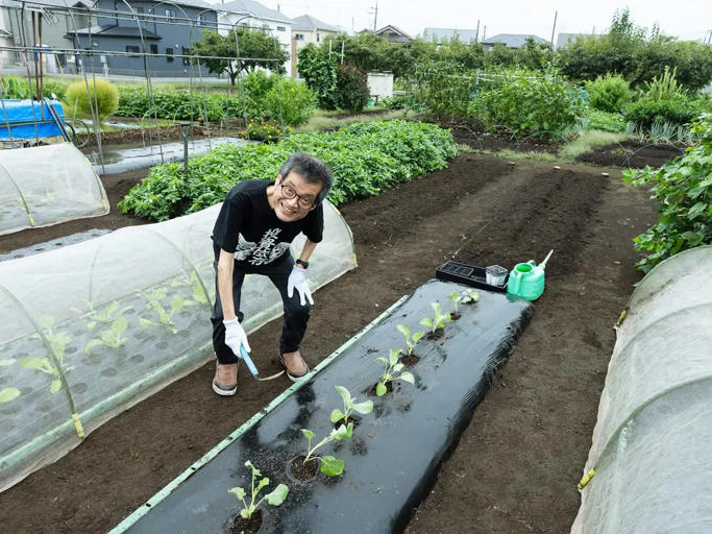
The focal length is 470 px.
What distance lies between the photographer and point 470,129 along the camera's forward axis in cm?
1559

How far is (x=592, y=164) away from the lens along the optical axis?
1147cm

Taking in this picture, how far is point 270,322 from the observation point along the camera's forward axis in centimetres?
420

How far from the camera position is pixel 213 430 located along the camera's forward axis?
2.98 m

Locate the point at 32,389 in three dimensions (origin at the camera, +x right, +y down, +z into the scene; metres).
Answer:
(-1.81, 0.68, 2.65)

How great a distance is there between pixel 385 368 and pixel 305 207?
136 cm

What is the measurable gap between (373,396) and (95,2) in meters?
9.88

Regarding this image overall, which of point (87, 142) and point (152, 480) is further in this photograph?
point (87, 142)

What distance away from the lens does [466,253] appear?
571cm

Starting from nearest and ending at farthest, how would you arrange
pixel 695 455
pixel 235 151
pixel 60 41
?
pixel 695 455 → pixel 235 151 → pixel 60 41

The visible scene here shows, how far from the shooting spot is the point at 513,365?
367 cm

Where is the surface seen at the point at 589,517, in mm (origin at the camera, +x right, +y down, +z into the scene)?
(1117, 1199, 2198)

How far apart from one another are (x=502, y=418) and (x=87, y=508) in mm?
2486

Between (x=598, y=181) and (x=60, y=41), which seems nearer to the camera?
(x=598, y=181)

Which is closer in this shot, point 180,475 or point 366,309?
point 180,475

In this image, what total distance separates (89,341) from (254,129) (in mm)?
9998

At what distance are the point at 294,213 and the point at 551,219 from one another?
5247mm

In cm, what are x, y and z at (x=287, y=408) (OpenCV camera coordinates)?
(-43, 89, 293)

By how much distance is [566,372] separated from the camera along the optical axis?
3.61 m

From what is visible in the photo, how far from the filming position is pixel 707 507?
1.51 metres

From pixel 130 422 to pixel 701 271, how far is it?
3930 millimetres

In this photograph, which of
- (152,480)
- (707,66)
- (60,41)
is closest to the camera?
(152,480)

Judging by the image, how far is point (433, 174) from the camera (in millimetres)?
9423
